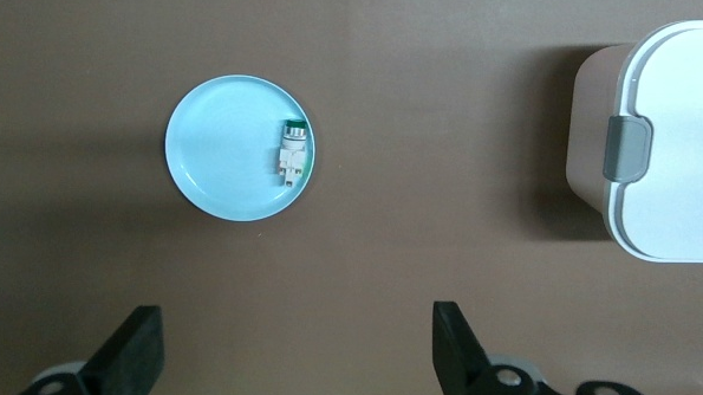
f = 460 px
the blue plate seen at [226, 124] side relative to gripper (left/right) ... Left.
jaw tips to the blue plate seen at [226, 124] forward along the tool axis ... 419 mm.
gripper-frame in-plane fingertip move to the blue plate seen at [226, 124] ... 120 mm left, 46 mm up.
